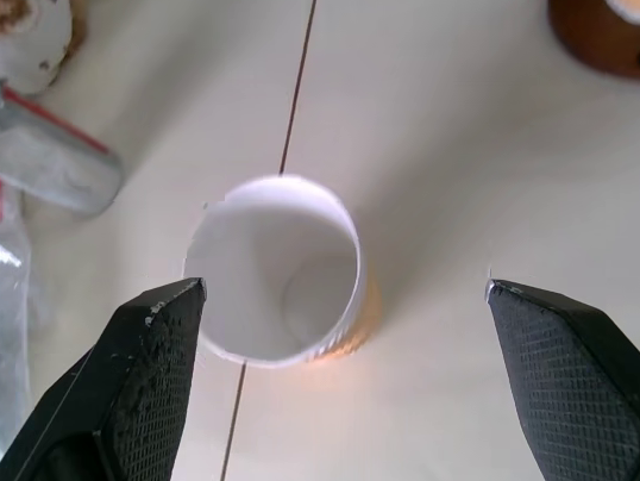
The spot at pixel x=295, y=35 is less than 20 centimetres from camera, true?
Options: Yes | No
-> No
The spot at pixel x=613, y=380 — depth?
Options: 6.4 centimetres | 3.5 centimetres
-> 6.4 centimetres
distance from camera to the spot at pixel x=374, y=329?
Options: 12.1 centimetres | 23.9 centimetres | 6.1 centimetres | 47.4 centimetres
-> 23.9 centimetres
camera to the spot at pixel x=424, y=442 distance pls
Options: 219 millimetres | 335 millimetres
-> 219 millimetres
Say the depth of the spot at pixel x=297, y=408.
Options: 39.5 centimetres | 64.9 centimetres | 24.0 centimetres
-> 24.0 centimetres
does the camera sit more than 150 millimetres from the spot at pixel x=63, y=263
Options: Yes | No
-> Yes
